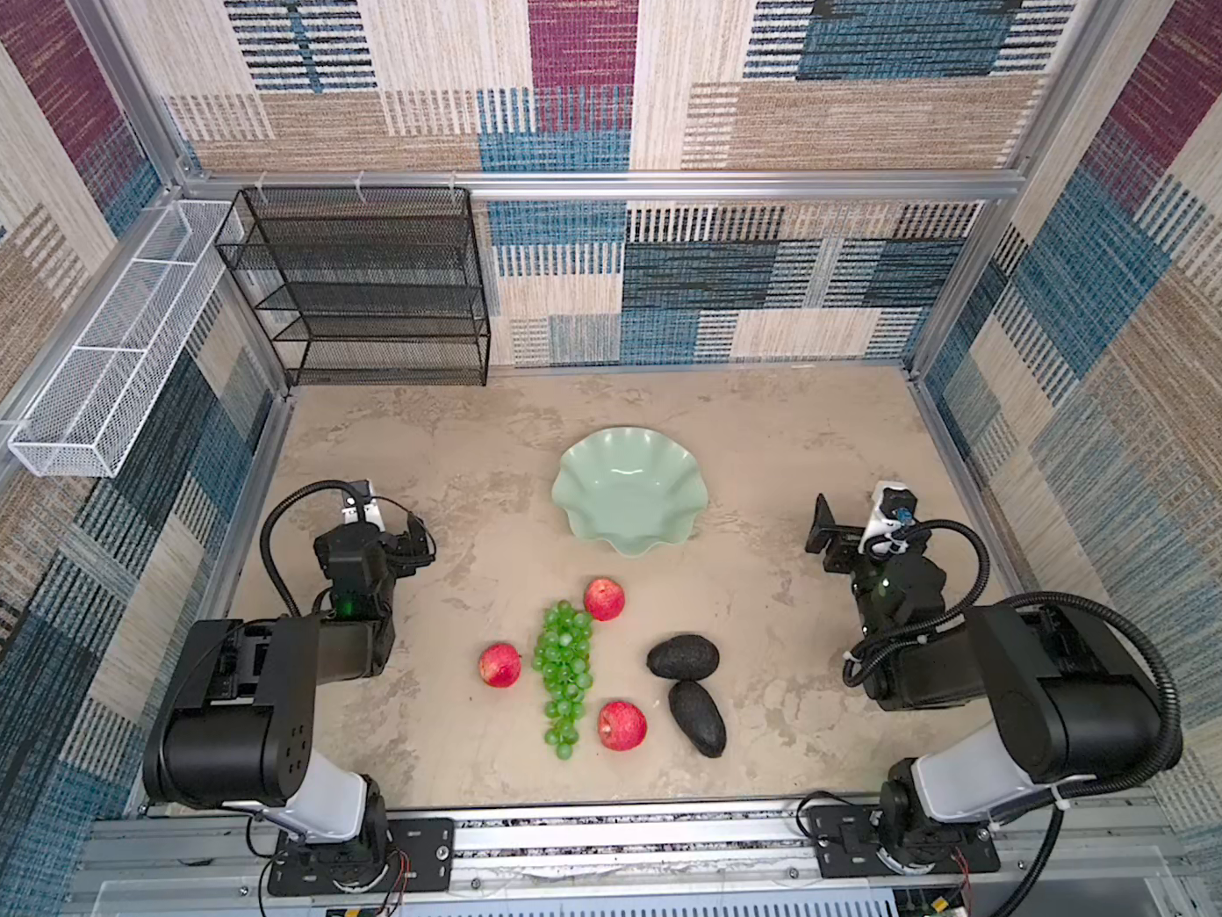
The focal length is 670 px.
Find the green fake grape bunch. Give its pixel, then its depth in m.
(564, 653), 0.851 m
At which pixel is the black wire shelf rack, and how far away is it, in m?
(350, 286), 1.129 m
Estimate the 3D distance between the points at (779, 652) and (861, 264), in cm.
65.0
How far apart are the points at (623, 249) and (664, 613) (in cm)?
57.5
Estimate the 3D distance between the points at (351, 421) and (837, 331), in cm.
89.1
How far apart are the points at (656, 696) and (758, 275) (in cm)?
69.7
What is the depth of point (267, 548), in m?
0.724
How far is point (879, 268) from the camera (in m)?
1.127
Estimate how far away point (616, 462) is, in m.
1.060
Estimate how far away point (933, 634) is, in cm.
68.6
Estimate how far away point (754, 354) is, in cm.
126.3
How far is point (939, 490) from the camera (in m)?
1.064
